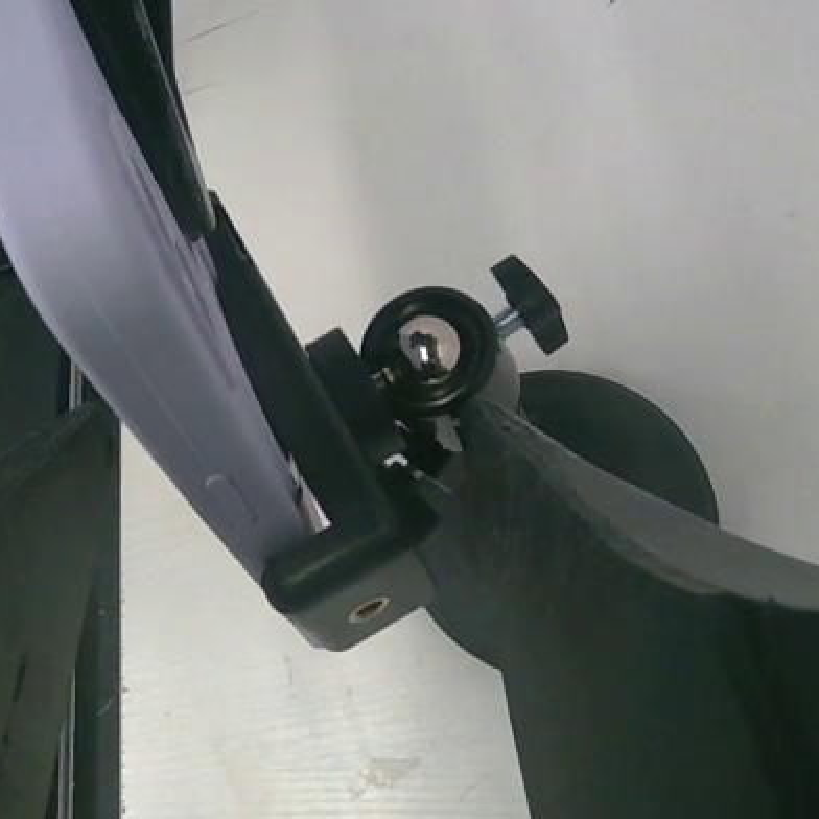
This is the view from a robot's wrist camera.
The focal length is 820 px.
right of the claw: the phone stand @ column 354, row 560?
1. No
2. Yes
2

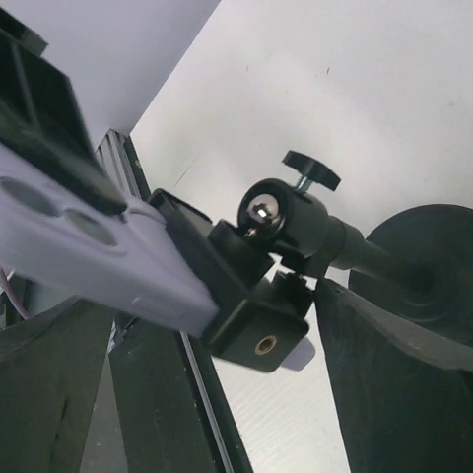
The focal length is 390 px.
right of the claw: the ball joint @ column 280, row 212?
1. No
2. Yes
2

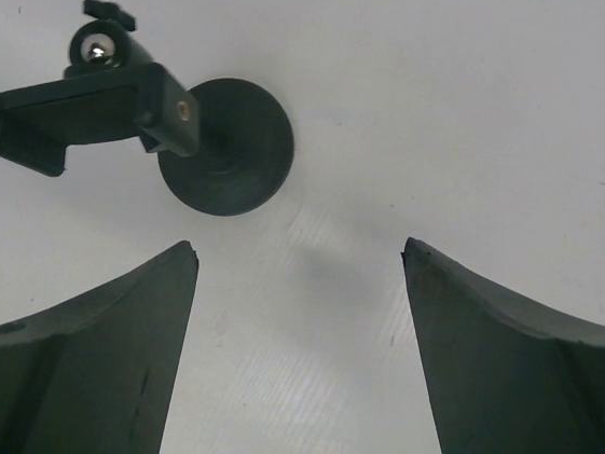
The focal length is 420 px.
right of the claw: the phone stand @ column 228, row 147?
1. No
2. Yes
1

